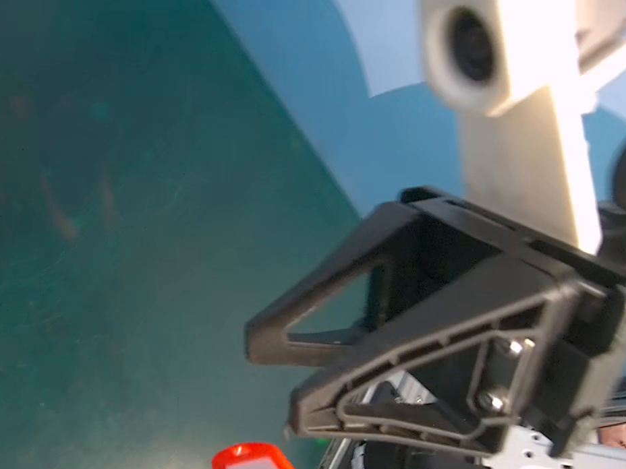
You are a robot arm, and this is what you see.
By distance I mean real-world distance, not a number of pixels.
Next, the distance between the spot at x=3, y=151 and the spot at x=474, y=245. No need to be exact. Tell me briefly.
That's roughly 15 in.
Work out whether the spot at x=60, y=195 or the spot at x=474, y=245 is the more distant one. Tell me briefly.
The spot at x=60, y=195 is the farther one.
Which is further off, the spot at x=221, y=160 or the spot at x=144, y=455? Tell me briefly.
I think the spot at x=221, y=160.
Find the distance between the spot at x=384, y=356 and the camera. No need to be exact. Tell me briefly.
The camera is 5 in from the spot at x=384, y=356.
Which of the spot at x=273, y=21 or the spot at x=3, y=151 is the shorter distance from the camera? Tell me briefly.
The nearer one is the spot at x=3, y=151.
